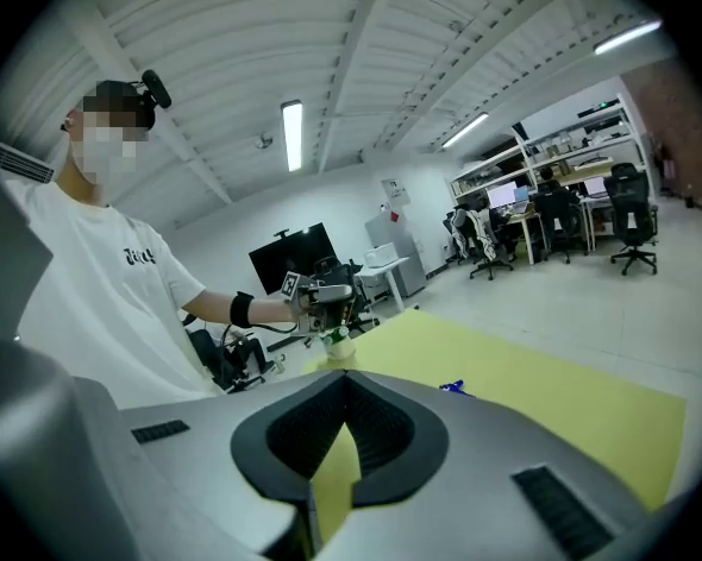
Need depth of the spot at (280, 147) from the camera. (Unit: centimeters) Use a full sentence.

The z-distance from the camera to the spot at (280, 147) is 214.4 cm.

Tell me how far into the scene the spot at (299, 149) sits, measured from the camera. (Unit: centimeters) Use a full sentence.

The camera is separated from the spot at (299, 149) by 180.1 cm.

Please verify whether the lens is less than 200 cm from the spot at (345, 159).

nope

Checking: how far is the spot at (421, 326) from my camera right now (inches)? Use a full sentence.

Seen from the camera, the spot at (421, 326) lies at a depth of 26.9 in.

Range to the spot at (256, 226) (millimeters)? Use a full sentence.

The distance from the camera to the spot at (256, 226) is 2862 mm.

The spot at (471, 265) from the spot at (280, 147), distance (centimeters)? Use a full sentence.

Between the spot at (471, 265) and the spot at (280, 147), the distance is 386.9 cm.

